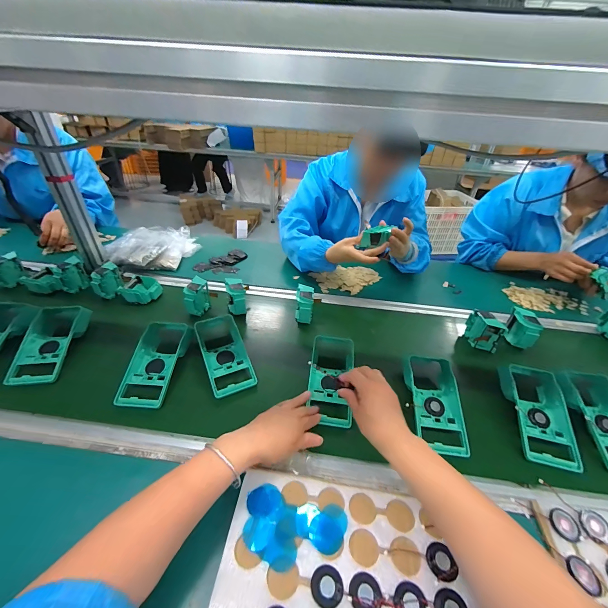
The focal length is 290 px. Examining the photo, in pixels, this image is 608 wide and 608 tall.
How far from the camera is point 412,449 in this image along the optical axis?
353 mm

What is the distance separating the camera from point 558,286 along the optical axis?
914 millimetres

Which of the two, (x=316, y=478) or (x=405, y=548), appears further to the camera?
(x=316, y=478)

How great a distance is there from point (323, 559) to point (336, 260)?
23.04 inches

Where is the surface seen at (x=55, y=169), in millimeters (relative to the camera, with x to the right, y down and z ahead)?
(-580, -314, 669)

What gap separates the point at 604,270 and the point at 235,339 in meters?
0.990

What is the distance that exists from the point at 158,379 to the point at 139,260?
1.450 feet

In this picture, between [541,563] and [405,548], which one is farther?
[405,548]

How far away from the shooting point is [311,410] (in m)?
0.482

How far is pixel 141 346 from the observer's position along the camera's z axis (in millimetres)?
564

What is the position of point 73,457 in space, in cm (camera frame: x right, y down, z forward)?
(-35.0, 23.2, 43.5)

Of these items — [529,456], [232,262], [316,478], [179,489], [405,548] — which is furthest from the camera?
[232,262]

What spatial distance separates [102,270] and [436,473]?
80.5 cm

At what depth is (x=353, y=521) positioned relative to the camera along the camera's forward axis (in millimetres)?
356

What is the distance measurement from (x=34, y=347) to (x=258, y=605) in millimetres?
606

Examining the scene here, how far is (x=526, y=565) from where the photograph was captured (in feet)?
0.813

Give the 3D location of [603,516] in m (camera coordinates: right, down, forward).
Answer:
(0.408, 0.289, 0.390)

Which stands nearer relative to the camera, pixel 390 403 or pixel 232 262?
pixel 390 403

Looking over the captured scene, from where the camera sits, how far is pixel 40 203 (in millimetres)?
1071

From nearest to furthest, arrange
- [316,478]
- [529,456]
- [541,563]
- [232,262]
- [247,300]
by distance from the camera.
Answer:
[541,563]
[316,478]
[529,456]
[247,300]
[232,262]

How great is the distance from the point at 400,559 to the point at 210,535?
23.1 cm

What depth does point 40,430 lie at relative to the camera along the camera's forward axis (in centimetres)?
46.6

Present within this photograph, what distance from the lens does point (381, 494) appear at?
381 mm
